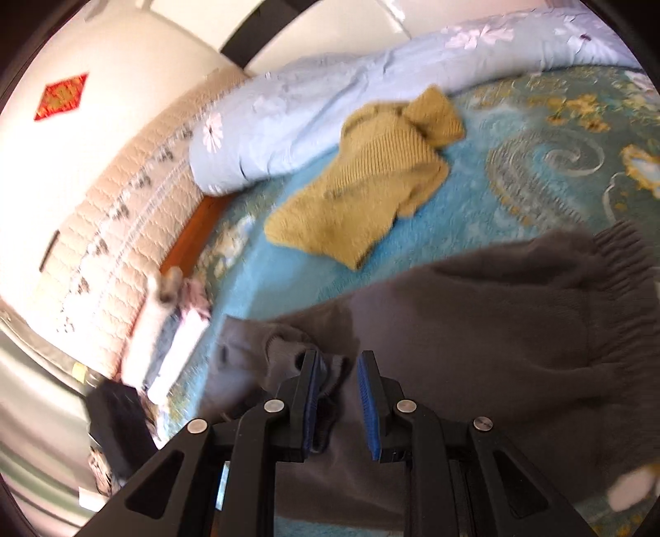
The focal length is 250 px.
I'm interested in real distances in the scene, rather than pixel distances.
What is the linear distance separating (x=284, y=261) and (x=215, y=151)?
67.9 centimetres

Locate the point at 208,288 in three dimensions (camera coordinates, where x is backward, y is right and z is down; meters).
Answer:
(-0.645, -0.350, -0.006)

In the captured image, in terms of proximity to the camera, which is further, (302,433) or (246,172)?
(246,172)

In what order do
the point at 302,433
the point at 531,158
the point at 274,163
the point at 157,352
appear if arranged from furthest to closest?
the point at 274,163, the point at 157,352, the point at 531,158, the point at 302,433

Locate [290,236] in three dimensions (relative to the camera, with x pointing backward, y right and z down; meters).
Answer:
(-0.396, -0.071, -0.087)

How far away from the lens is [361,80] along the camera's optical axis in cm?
52.0

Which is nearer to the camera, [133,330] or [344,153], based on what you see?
[344,153]

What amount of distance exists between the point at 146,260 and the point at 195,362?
57.3cm

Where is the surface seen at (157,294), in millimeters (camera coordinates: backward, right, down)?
(-449, -380, 8)

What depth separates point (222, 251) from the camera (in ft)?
2.363

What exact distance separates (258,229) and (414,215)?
43.2 cm

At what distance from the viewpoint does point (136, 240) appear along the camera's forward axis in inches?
28.64

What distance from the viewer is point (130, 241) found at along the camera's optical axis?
709mm

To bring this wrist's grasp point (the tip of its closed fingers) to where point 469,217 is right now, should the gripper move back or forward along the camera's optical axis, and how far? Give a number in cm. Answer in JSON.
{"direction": "forward", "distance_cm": 7.5}

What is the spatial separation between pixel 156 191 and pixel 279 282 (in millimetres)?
851

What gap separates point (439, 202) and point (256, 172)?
67.0 centimetres

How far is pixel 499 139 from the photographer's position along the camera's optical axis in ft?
0.706

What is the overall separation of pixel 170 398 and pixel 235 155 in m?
0.752

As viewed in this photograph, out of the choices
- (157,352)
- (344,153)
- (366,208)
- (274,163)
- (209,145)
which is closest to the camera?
(366,208)

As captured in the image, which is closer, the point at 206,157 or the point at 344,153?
the point at 344,153

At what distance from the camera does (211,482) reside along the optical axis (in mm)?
51

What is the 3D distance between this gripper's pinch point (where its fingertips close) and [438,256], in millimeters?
138

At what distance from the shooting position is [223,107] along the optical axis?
70.3 cm

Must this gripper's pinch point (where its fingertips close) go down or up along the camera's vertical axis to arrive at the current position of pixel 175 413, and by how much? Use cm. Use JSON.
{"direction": "down", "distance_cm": 22.6}

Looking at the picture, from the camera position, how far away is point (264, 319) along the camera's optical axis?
1.180ft

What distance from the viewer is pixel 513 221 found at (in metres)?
0.169

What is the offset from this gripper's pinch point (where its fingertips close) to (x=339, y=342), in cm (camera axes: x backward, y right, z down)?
(-8.1, 0.3, 0.7)
